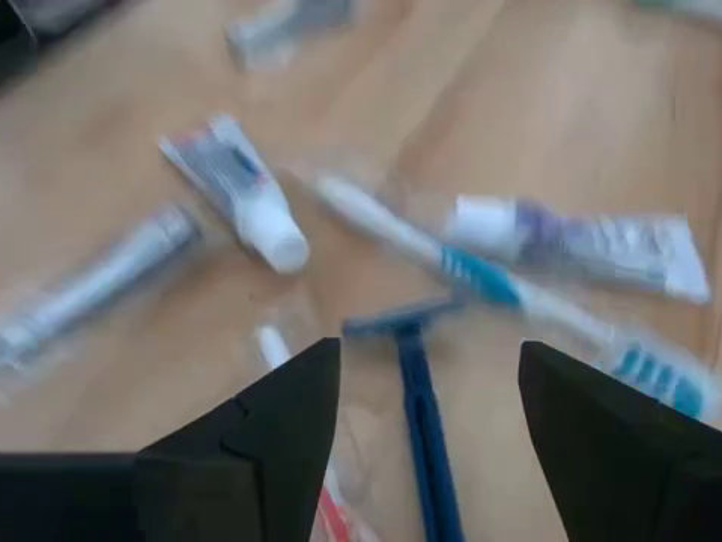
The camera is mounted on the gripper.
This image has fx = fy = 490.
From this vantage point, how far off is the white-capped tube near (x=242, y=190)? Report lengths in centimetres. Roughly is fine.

18 centimetres.

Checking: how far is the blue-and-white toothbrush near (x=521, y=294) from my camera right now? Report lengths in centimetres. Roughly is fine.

17 centimetres.

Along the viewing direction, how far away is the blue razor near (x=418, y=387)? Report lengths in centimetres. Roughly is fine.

16 centimetres.

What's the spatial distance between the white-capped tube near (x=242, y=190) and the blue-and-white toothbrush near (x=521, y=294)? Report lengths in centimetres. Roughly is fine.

11 centimetres.

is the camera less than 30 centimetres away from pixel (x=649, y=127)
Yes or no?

Yes.

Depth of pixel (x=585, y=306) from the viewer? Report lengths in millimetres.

173 millimetres.

